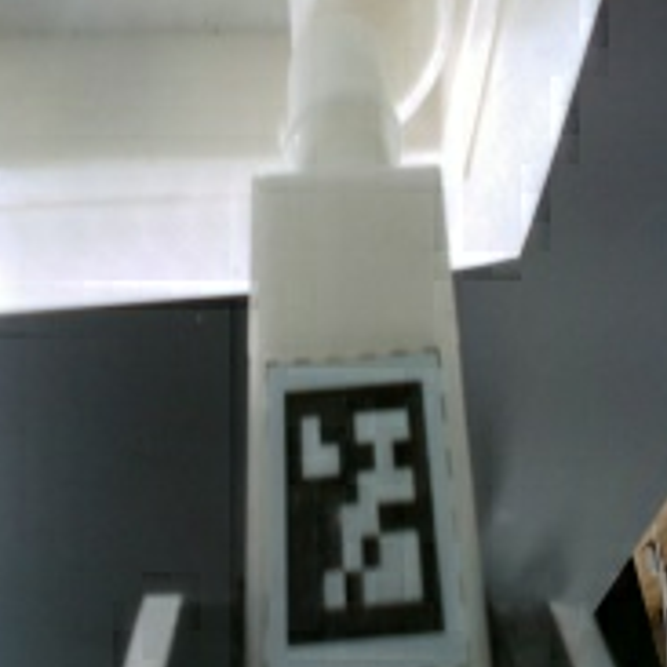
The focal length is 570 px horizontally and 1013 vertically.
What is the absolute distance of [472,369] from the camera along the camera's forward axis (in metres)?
0.232

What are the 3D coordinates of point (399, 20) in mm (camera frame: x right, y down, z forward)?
(14, -38, 126)

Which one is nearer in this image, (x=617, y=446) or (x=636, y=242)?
(x=636, y=242)

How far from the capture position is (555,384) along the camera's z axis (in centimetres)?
24.4

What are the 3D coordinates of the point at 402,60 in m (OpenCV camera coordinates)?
(0.015, -0.033, 0.125)

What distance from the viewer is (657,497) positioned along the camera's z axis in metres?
0.311

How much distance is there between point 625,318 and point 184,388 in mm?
171

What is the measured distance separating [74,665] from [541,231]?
0.279 metres

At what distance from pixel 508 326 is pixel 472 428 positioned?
0.041 meters

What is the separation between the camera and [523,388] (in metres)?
0.243

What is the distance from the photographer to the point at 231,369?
0.214 m

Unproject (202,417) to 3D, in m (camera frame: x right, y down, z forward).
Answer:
(-0.052, 0.019, 0.225)

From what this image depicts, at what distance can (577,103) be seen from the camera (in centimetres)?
17.3

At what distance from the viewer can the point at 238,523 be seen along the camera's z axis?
26.8 centimetres

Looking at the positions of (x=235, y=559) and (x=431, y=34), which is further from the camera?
(x=235, y=559)

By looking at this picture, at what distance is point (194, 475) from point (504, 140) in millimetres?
159

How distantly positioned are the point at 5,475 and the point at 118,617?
9.2 centimetres

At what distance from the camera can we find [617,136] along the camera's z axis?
0.182 m

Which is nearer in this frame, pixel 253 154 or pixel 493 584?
pixel 253 154

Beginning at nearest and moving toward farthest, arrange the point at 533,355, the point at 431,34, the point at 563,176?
the point at 431,34
the point at 563,176
the point at 533,355

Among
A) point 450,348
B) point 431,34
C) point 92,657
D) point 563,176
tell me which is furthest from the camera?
point 92,657

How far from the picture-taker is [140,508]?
0.252 meters

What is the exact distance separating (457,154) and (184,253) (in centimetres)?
6.7
